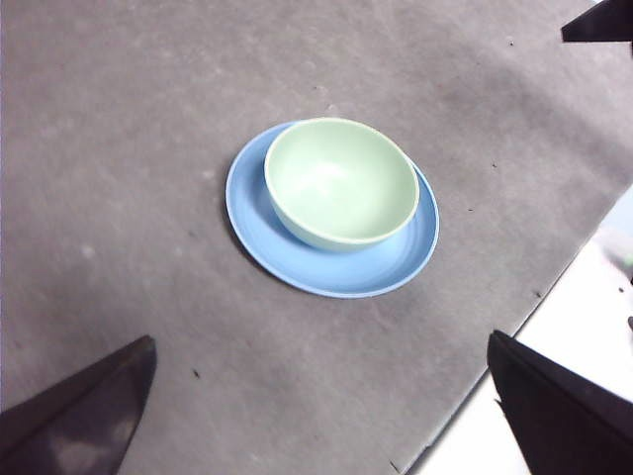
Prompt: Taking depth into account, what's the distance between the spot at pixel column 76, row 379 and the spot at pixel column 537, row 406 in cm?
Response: Estimated: 9.9cm.

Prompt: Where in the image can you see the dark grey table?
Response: column 120, row 148

